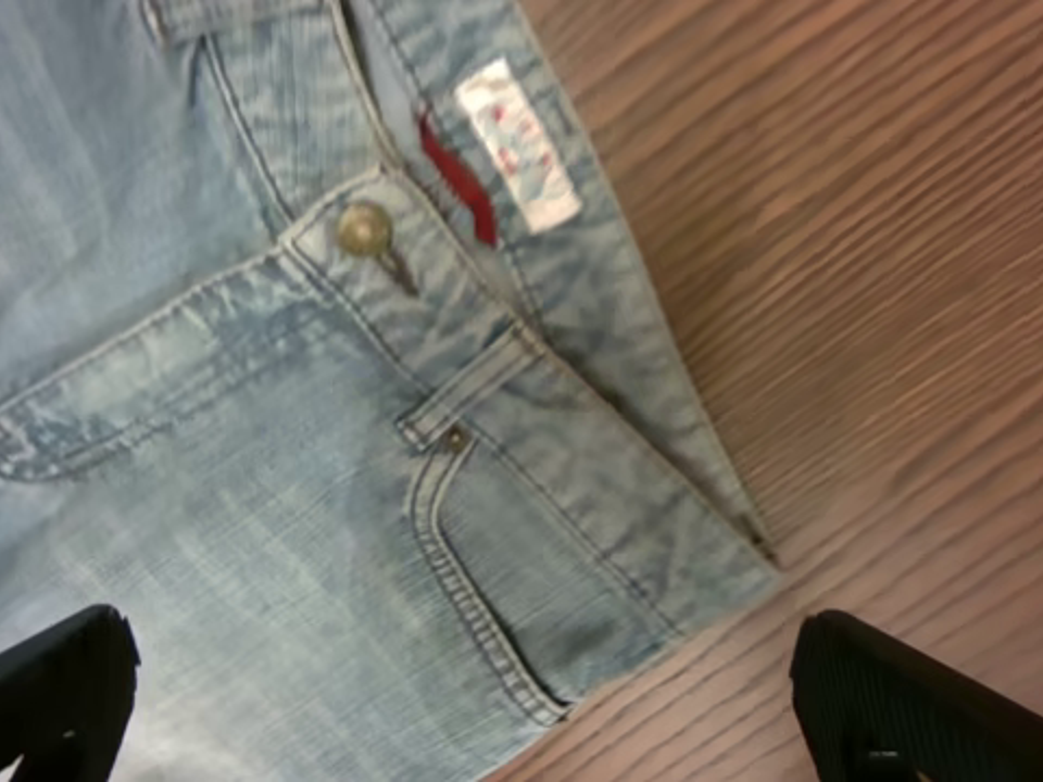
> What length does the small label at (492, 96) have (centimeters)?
5.3 cm, roughly.
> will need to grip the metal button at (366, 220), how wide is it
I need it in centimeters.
roughly 1.8 cm
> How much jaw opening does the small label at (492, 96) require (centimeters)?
1.8 cm wide.
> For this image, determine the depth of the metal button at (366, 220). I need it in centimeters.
It's about 23.3 cm away.
